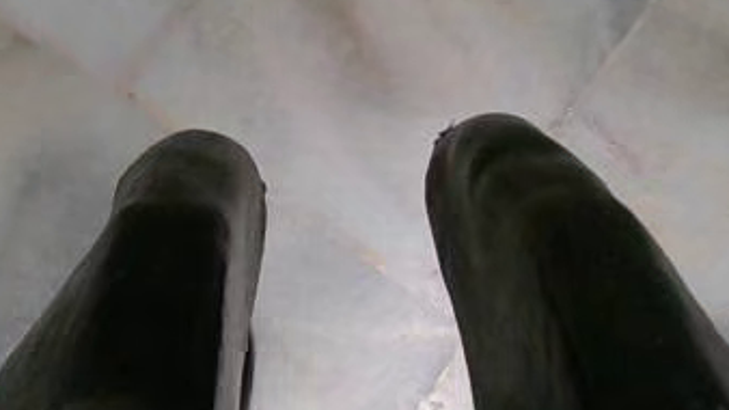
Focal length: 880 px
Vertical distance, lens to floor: 0.657 metres.
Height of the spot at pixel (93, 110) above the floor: 0.000 metres.
